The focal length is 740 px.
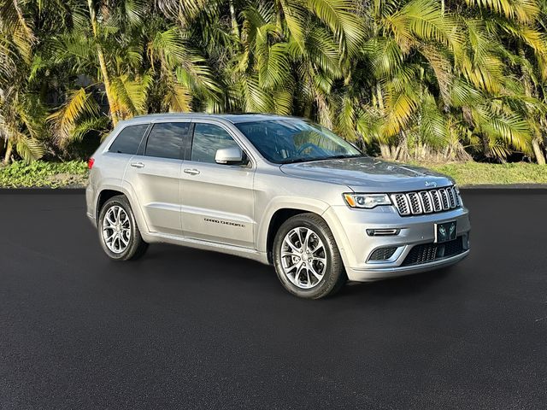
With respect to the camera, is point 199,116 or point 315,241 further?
point 199,116

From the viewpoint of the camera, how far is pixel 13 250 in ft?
30.2

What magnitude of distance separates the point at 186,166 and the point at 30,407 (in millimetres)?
3885

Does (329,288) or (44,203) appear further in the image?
(44,203)

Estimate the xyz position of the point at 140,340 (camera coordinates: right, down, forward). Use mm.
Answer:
(-1002, 1021, 5555)

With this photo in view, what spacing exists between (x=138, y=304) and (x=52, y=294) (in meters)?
0.95

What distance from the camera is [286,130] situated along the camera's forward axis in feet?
26.0

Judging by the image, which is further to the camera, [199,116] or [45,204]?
[45,204]

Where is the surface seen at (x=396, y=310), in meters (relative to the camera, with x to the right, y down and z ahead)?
(1.06, 0.91, 6.34)

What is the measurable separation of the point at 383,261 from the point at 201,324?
5.48 ft

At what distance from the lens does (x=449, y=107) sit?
18906 millimetres

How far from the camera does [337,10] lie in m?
16.4

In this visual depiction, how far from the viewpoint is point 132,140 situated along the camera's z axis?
28.6 feet

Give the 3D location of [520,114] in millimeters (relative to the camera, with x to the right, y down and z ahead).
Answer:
(6138, -2266, 18344)

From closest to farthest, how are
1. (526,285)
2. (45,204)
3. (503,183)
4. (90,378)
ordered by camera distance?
(90,378) < (526,285) < (45,204) < (503,183)

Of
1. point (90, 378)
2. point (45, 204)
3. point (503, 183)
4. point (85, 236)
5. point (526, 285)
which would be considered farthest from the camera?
point (503, 183)

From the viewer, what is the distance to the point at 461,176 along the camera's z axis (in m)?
17.4

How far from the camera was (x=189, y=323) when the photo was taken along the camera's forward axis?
6012mm

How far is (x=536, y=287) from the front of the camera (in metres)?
7.13

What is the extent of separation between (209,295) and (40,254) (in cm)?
301

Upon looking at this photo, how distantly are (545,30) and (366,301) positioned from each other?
15.3 meters

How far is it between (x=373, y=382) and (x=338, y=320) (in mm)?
1408

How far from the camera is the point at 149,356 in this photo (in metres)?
5.17
